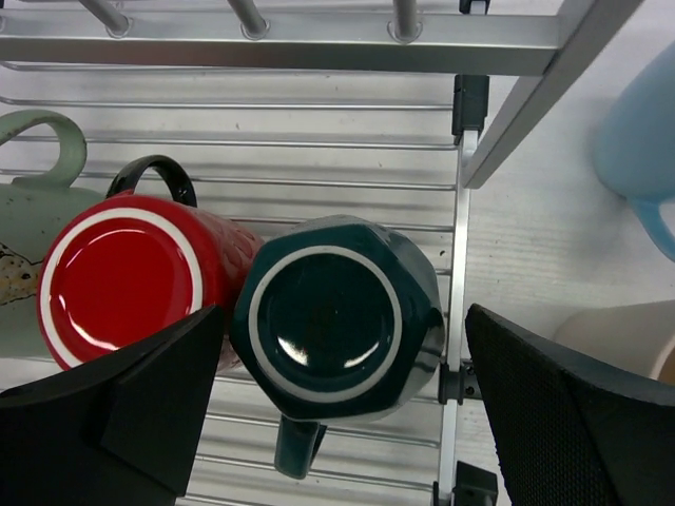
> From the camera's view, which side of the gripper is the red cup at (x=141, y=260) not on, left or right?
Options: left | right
right
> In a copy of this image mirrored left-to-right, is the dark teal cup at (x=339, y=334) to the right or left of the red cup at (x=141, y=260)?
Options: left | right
left
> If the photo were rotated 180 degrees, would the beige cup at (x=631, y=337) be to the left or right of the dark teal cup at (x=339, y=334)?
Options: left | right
left
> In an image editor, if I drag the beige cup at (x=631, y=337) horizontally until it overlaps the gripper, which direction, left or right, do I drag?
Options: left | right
left
